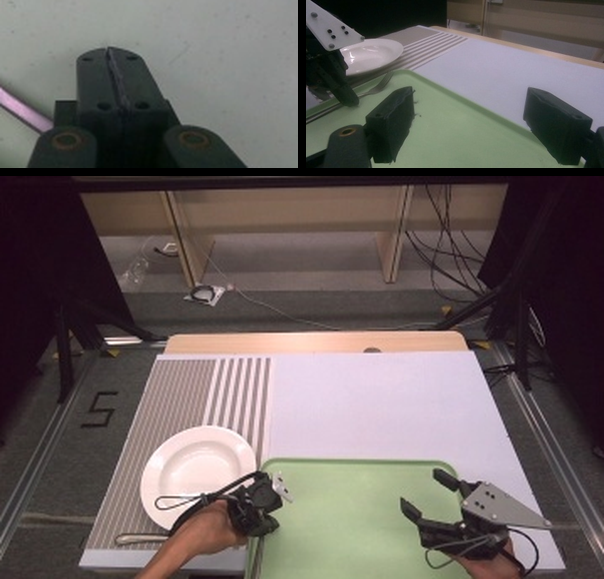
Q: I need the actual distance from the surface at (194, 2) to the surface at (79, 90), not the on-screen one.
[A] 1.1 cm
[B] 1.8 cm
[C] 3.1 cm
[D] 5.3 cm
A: [D]
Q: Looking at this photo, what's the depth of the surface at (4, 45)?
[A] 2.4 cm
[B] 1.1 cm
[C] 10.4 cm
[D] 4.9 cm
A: [C]
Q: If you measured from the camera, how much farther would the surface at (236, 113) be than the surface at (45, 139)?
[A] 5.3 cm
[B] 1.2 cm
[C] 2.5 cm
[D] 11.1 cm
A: [A]
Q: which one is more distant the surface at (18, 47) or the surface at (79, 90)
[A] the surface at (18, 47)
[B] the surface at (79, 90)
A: [A]
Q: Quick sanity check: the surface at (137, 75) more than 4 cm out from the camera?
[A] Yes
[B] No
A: [A]
